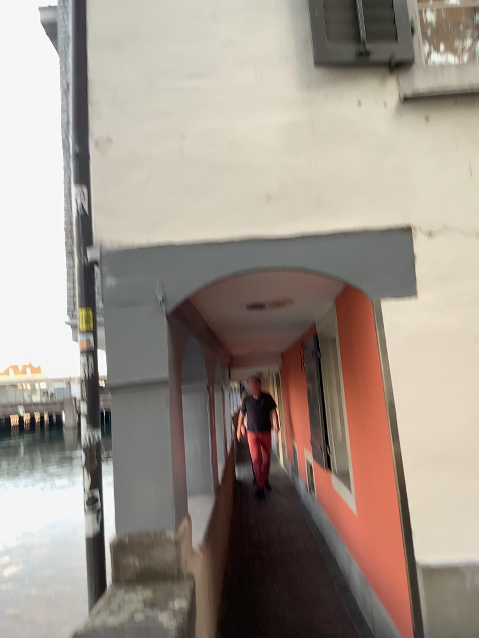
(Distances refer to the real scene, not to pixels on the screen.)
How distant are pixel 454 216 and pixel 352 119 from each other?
747 mm

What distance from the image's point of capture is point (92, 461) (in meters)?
2.75

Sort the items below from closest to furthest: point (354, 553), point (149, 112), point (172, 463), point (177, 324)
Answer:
point (172, 463), point (149, 112), point (177, 324), point (354, 553)

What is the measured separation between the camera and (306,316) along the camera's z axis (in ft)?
15.8

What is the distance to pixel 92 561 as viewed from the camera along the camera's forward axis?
2682 millimetres

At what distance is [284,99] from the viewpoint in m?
2.88

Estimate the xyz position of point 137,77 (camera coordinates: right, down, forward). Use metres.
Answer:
(-0.57, -1.32, 2.92)

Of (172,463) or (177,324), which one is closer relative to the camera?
(172,463)

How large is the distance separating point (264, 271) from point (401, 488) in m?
1.28

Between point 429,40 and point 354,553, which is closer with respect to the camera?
point 429,40

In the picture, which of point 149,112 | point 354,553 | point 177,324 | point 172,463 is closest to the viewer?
point 172,463

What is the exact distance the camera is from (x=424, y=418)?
104 inches

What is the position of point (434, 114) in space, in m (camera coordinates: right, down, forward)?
(1.03, -1.08, 2.84)

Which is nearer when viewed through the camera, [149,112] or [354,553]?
[149,112]

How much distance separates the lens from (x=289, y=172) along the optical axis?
2.84m

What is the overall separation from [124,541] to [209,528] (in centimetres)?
115

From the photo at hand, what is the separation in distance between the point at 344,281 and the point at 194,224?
852mm

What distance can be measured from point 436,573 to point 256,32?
9.61 ft

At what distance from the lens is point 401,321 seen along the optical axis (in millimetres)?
2721

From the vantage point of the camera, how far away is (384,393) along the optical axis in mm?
2809

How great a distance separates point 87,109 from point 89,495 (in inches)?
81.3

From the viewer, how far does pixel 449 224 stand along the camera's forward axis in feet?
9.07

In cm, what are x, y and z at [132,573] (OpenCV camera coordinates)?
(-51, 120, 250)
